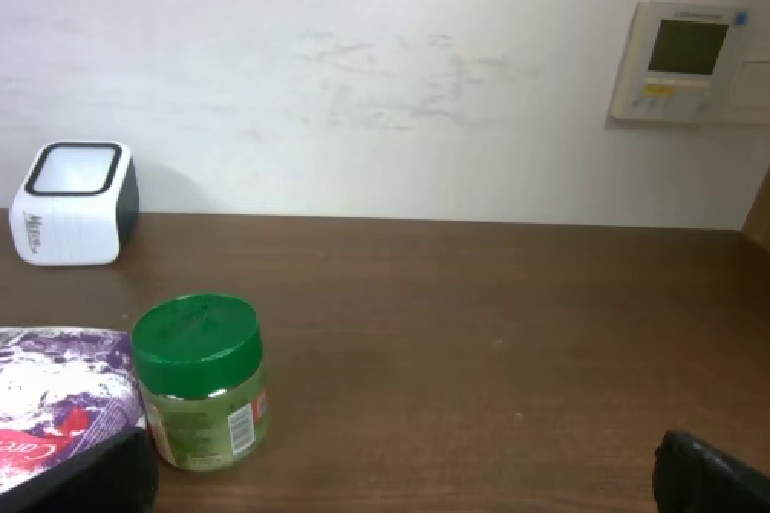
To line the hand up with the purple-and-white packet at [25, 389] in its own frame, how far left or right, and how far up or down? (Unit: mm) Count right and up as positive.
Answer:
[-191, -86]
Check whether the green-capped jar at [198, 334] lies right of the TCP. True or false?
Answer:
false
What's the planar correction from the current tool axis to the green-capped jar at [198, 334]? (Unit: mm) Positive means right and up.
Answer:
[-109, -69]
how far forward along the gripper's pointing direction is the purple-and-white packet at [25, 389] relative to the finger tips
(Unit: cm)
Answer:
12.9
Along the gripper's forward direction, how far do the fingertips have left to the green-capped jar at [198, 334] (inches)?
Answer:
6.1
